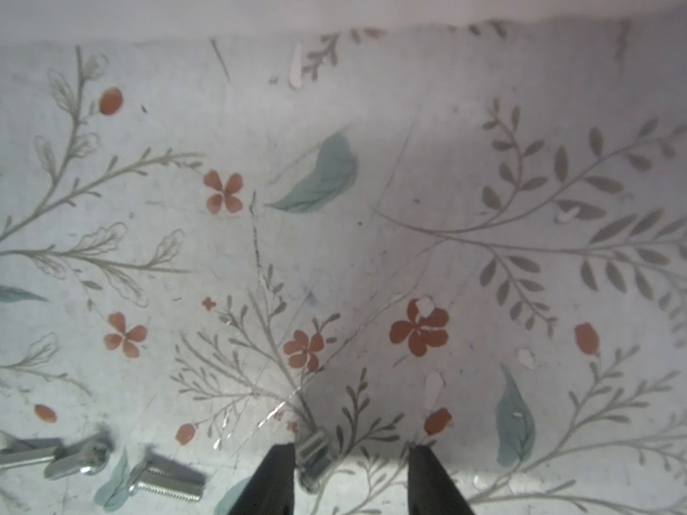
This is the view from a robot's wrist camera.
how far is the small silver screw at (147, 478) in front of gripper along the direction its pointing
0.006 m

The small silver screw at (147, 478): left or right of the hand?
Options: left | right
left

